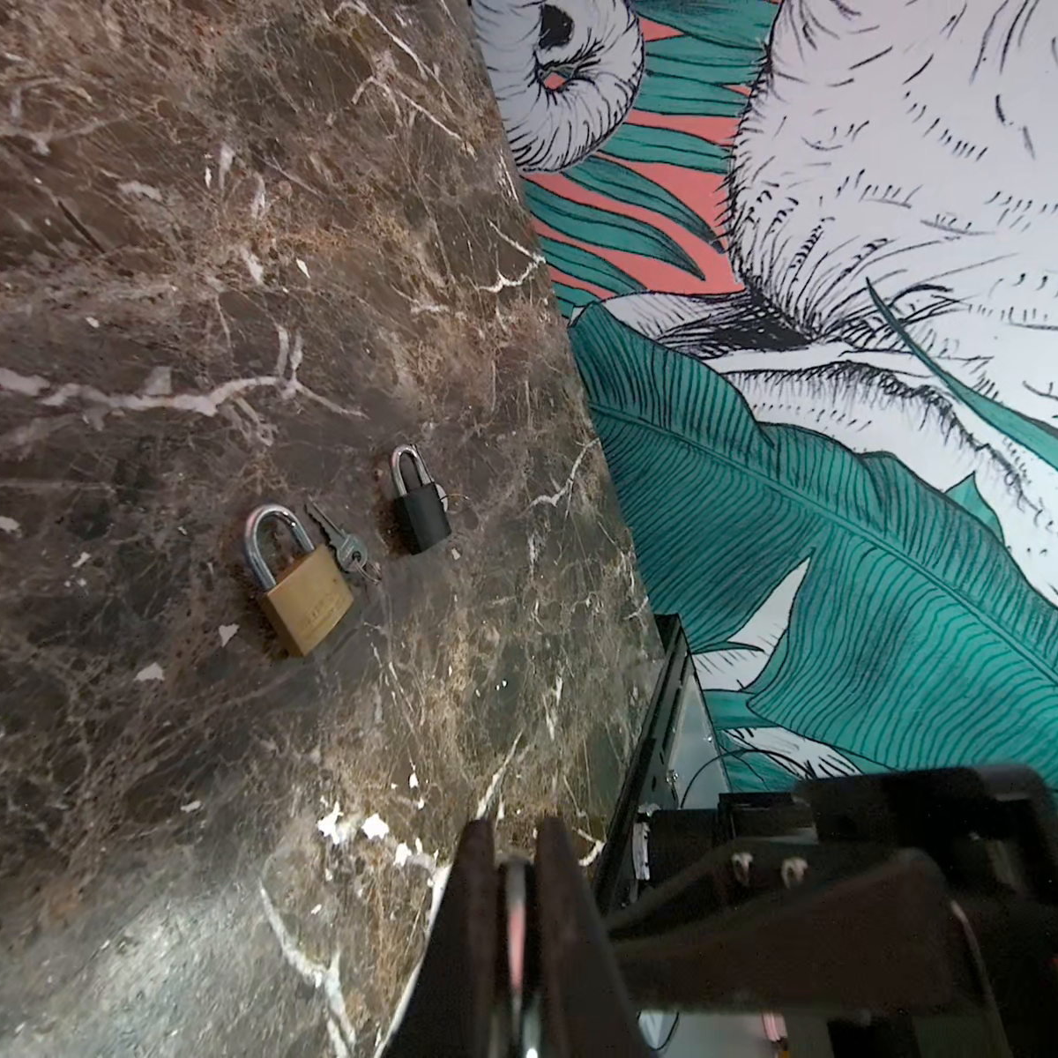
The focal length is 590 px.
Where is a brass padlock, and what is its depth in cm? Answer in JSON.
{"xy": [309, 597], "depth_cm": 22.8}
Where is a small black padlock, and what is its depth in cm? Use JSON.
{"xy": [420, 504], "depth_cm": 30.1}
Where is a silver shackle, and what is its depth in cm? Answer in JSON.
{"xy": [274, 512], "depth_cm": 22.6}
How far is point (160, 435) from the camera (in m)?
0.201
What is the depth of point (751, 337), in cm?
61.5
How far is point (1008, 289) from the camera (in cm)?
52.4
